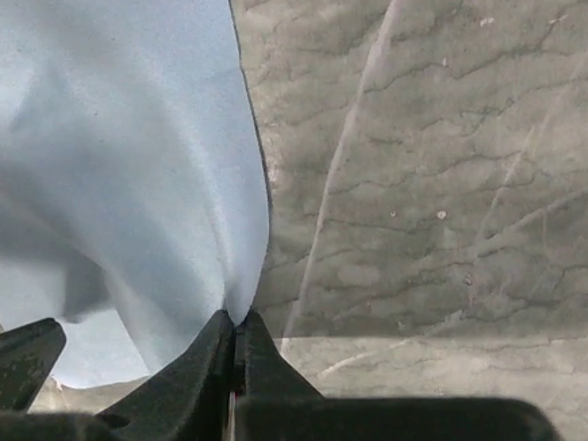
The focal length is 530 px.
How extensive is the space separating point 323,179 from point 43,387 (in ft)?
0.476

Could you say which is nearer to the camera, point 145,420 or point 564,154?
point 145,420

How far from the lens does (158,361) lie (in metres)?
0.165

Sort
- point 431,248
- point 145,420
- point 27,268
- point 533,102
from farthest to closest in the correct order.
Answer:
point 27,268
point 431,248
point 533,102
point 145,420

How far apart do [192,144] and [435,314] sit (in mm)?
72

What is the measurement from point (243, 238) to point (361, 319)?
0.037 metres

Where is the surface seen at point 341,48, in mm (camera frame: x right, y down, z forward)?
(9, -33, 105)

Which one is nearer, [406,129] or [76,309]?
[406,129]

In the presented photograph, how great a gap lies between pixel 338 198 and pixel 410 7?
42 millimetres

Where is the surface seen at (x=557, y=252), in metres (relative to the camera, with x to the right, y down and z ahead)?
(0.056, 0.007, 0.117)

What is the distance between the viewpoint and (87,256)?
0.485ft

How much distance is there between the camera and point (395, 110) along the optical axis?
0.109 meters

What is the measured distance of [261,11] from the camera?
0.342 ft

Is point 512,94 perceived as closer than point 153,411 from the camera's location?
No

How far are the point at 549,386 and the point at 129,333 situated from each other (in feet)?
0.393

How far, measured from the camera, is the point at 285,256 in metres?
0.134

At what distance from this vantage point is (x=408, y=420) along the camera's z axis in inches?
1.29

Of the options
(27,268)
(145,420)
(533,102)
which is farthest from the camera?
(27,268)

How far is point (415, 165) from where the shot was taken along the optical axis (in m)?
0.114

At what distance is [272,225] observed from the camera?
0.130 m

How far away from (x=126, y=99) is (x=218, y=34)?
27 mm

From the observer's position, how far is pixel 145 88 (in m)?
0.117

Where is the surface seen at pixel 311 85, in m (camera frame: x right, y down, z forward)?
(0.003, -0.027, 0.110)
